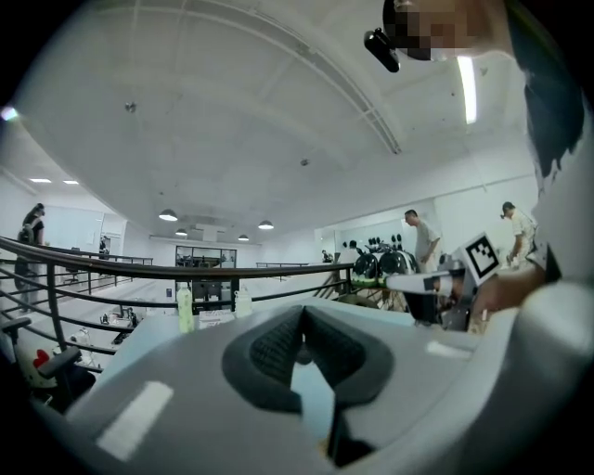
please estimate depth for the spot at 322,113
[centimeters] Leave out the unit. 212.5
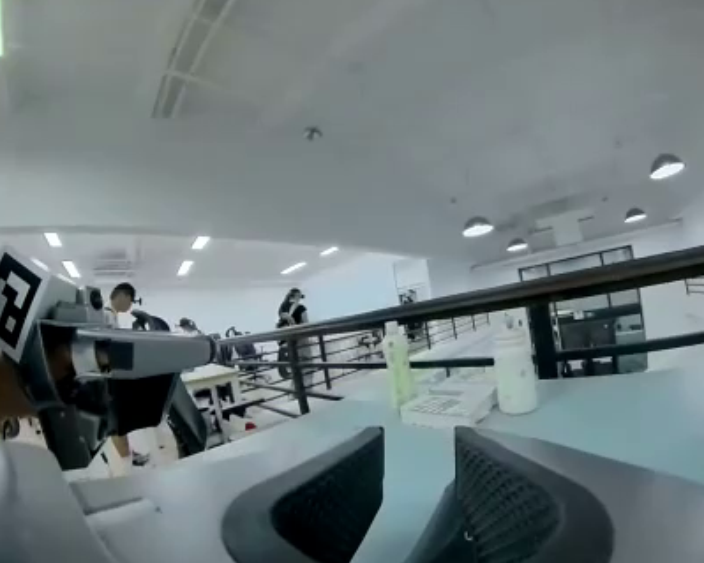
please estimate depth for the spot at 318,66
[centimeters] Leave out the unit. 249.8
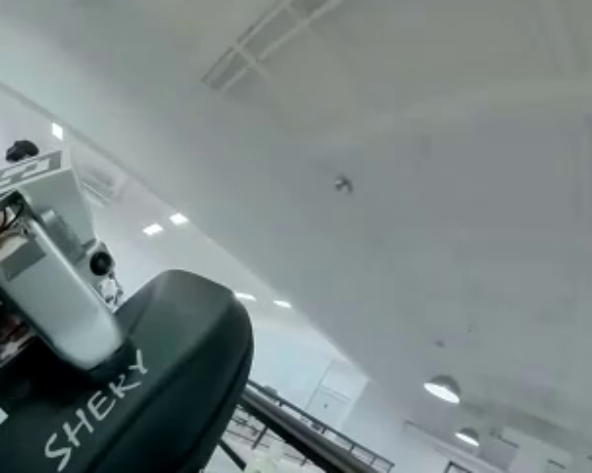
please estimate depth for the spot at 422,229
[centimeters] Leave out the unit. 375.7
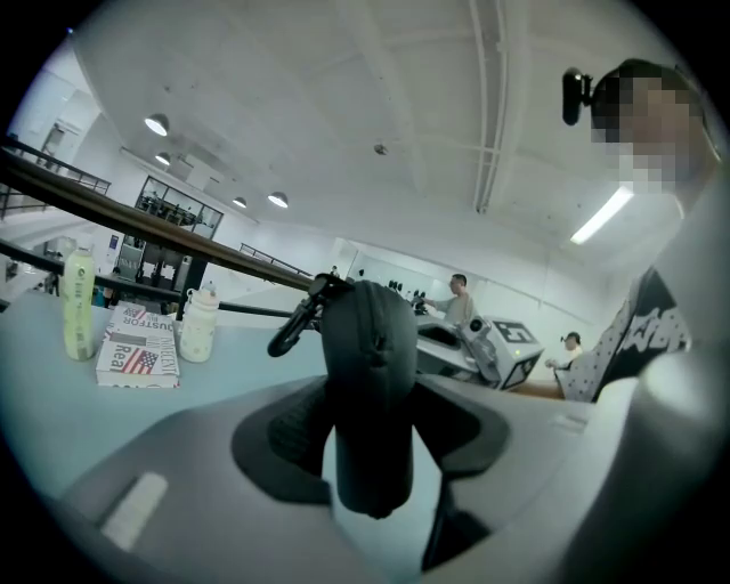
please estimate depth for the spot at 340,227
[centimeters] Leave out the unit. 420.8
